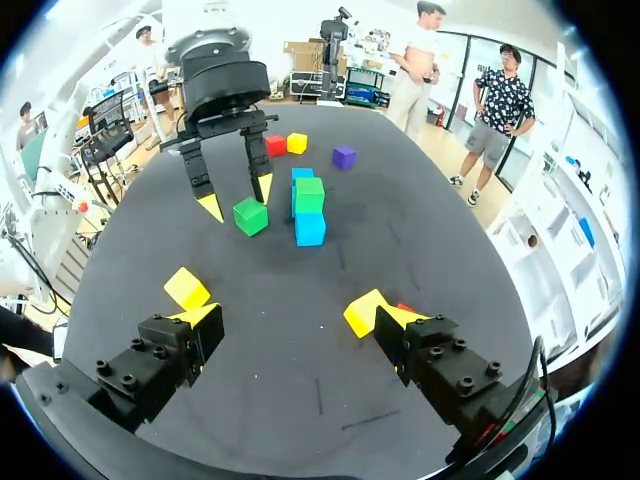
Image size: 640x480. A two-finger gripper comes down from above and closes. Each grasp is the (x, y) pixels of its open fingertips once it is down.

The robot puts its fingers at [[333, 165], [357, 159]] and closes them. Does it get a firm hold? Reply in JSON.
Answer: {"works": true}

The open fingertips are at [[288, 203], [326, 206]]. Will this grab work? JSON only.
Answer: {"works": true}

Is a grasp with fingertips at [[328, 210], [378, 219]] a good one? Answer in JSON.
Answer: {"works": false, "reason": "misses"}

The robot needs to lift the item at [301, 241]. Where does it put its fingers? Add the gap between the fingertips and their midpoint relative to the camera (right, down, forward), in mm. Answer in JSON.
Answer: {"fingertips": [[285, 214], [330, 212]], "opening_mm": 52, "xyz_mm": [2, -23, 241]}

